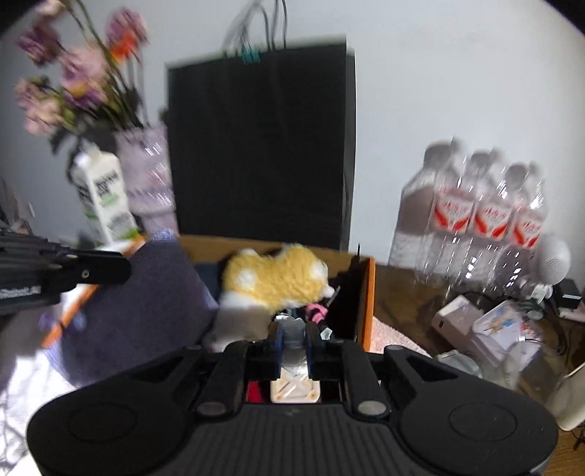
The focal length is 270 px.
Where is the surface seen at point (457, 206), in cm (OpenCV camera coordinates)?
(21.5, -7.5, 30.6)

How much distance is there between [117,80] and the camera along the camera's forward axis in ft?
0.851

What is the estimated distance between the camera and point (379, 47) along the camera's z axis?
257 millimetres

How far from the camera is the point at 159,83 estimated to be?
0.372 m

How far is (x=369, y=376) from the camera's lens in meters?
0.070

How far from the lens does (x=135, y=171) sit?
35.8 centimetres

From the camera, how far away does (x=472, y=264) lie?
382mm

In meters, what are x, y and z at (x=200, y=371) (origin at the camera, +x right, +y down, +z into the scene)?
(-0.029, 0.033, 0.076)

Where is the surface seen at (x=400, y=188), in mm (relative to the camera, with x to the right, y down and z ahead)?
(158, -112, 370)

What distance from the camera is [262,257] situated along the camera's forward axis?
0.260 m

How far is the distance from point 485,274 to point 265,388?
0.394 m

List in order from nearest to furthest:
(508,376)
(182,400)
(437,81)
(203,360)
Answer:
(182,400)
(203,360)
(508,376)
(437,81)

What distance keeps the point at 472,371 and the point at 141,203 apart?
1.650 ft

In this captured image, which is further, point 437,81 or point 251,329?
point 437,81

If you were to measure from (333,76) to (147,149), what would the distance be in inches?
11.30

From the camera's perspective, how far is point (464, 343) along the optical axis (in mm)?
252

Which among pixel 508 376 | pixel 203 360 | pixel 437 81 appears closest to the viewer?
pixel 203 360

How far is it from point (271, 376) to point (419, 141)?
358mm

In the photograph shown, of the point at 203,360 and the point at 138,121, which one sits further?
the point at 138,121

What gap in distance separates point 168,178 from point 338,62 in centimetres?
30.3

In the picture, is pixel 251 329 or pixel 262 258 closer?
pixel 251 329

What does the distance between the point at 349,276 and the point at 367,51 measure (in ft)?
0.964

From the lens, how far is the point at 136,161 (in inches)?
13.68
